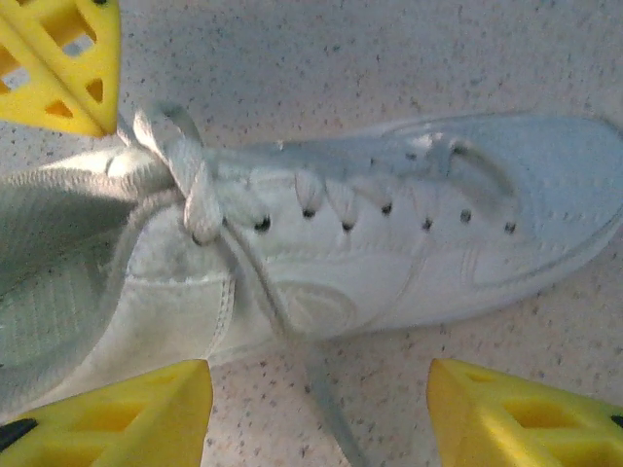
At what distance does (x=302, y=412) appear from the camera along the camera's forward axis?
0.163 meters

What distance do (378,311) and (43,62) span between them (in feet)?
0.388

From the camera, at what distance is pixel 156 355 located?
97 millimetres

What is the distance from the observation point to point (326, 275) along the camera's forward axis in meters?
0.107

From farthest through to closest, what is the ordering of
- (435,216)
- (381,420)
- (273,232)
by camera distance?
(381,420), (435,216), (273,232)

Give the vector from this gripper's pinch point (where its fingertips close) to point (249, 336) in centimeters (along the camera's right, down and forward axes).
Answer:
(-1.9, -0.6, 1.6)

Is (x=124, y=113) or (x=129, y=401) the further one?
(x=124, y=113)

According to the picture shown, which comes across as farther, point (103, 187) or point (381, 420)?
point (381, 420)

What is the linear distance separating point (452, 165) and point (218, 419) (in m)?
0.139

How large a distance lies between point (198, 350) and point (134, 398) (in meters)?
0.031

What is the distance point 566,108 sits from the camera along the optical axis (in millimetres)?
212

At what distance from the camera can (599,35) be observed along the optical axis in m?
0.230

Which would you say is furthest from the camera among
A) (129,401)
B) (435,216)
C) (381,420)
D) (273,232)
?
(381,420)

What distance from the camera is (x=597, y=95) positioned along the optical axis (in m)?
0.214

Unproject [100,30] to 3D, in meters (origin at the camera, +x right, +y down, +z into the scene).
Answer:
(-0.058, -0.056, 0.102)

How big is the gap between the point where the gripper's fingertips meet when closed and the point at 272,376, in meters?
0.083

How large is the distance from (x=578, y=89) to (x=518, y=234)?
0.497 ft

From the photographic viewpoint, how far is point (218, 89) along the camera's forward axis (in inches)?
8.97

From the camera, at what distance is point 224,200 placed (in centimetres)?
8.8

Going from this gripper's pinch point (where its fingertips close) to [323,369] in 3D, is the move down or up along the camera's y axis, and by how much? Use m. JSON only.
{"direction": "down", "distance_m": 0.024}

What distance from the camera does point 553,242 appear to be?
0.425 feet

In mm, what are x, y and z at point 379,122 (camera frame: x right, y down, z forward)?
(37, -65, 214)

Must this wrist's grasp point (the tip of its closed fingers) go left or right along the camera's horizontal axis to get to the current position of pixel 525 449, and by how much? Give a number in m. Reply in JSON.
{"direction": "right", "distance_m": 0.030}

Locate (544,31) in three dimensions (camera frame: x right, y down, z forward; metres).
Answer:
(0.143, -0.127, 0.233)

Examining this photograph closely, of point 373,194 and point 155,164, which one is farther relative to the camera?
point 373,194

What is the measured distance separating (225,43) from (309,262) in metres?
0.198

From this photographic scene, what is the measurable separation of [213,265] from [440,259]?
0.233 ft
